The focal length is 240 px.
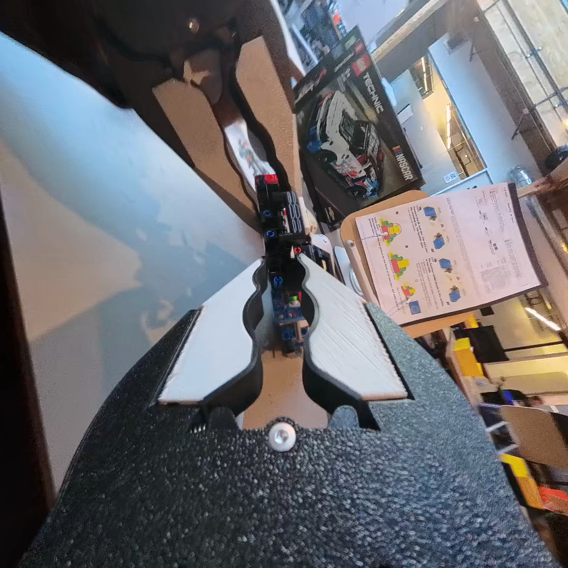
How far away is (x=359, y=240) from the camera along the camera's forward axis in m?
0.595

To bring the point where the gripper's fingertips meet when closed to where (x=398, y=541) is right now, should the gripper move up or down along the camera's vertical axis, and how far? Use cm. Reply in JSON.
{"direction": "down", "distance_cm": 5.6}

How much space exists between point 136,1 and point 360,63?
74.2cm

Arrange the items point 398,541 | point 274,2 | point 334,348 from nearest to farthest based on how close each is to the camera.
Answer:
point 398,541
point 334,348
point 274,2

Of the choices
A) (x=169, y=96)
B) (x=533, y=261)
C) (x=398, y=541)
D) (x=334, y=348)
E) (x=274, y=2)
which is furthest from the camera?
(x=274, y=2)

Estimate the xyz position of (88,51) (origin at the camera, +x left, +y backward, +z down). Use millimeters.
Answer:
(132, -161, -157)

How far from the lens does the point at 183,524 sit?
0.040 meters

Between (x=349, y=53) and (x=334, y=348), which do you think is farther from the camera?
(x=349, y=53)

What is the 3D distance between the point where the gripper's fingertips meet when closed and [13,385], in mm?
198

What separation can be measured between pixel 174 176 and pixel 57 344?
0.786 ft

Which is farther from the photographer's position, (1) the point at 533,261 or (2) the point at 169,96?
(1) the point at 533,261

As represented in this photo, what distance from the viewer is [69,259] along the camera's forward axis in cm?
20.4

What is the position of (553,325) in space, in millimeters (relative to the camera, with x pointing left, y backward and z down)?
(-5590, -4935, 867)

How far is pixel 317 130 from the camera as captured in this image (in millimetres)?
718

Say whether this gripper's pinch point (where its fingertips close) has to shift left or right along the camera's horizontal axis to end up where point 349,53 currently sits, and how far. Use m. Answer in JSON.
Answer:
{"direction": "right", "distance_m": 0.177}

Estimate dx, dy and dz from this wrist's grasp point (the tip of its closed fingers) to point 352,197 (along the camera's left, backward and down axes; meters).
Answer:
(-0.194, -0.520, -0.231)

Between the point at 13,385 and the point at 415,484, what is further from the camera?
the point at 13,385

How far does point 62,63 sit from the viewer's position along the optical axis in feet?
0.570

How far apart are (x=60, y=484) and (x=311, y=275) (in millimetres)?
217

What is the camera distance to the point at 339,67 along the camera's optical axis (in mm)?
663

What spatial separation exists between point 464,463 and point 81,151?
353mm

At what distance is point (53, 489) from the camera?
0.158m

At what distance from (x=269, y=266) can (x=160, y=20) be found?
132 millimetres

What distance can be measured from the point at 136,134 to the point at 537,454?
2.362m

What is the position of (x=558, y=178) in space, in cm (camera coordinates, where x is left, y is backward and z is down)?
(-505.4, -439.0, -194.8)

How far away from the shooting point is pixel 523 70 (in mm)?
4668

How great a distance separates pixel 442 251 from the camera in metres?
0.579
